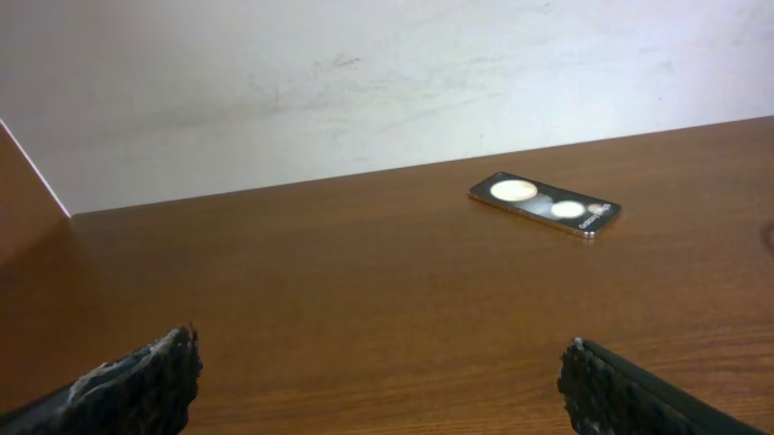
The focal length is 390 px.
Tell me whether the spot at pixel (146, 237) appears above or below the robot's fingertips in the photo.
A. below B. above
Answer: B
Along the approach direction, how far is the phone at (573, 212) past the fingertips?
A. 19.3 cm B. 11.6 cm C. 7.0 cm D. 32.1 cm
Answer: D
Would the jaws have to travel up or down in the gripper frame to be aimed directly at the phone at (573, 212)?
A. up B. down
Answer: B
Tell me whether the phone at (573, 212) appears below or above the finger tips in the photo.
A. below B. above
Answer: B
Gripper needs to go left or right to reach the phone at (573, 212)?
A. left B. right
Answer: B
